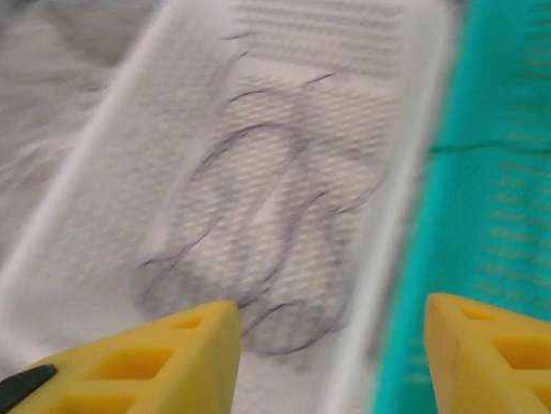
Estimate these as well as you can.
[request] Hey, is the hand aimed at the white basket at pixel (333, 62) to within about 10 mm? Reply YES or NO.
[reply] NO
[request] how far to the teal basket at pixel (545, 218) from the fingertips
In mm, please. Number only.
[reply] 302
[request] Estimate how much forward motion is left before the fingertips draw even with the white basket at pixel (333, 62). In mm, please. Number only.
[reply] 351
